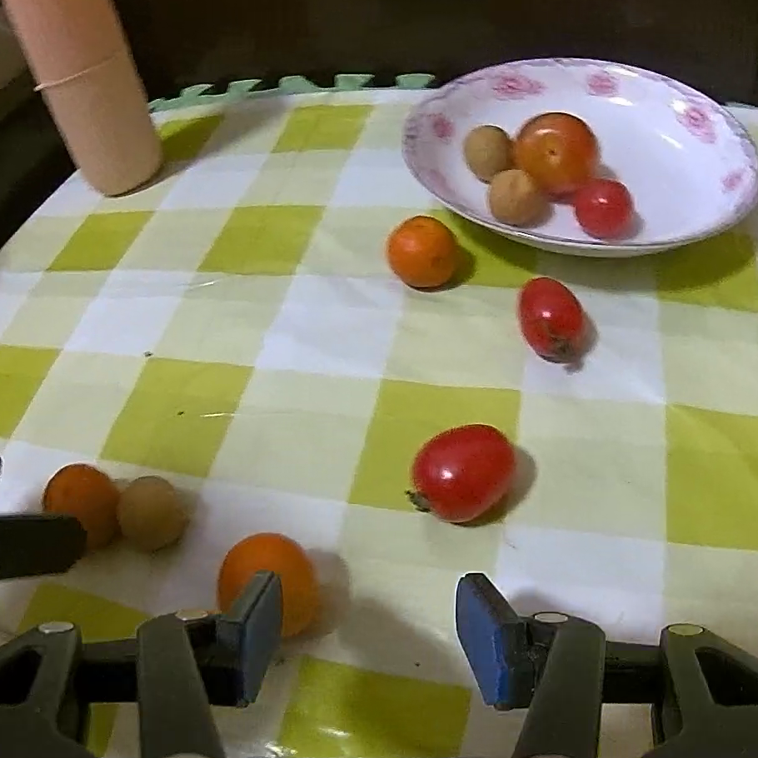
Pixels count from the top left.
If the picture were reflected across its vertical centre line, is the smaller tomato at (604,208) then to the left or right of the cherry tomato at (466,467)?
left
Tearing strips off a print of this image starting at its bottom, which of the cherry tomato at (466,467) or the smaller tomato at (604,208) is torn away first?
the cherry tomato
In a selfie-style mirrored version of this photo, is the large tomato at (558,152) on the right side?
no
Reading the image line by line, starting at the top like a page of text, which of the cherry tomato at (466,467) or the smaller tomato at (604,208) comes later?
the cherry tomato
